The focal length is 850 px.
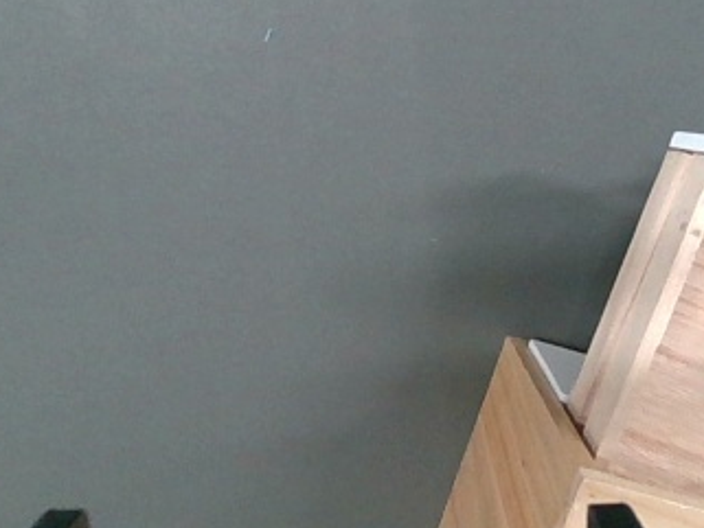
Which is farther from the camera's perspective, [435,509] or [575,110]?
[435,509]

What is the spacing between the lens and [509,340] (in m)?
0.571

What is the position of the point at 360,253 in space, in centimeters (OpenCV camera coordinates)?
(0.6, -0.8, 57.0)

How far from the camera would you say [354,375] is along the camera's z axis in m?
0.590

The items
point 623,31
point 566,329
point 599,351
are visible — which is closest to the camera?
point 599,351

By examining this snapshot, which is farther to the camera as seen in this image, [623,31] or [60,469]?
[60,469]

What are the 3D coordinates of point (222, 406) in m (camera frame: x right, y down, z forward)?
(-0.089, 0.098, 0.597)

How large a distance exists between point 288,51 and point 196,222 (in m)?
0.127

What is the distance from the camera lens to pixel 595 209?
1.835 ft

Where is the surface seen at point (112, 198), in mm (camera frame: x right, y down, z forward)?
(-156, -43, 565)

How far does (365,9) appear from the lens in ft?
1.748

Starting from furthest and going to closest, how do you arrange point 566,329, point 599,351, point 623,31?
point 566,329 → point 623,31 → point 599,351

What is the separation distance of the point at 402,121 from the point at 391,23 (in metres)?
0.063

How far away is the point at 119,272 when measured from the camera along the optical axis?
577 mm

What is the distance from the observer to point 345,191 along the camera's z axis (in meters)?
0.560

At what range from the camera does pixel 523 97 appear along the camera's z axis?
21.39 inches

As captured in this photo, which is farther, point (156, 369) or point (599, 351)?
point (156, 369)

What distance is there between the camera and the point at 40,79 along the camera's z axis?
1.799 feet

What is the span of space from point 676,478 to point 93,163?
0.406m

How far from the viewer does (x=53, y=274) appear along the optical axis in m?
0.578

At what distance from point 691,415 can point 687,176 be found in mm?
141

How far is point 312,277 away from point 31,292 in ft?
0.619

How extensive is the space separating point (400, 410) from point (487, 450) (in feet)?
0.252
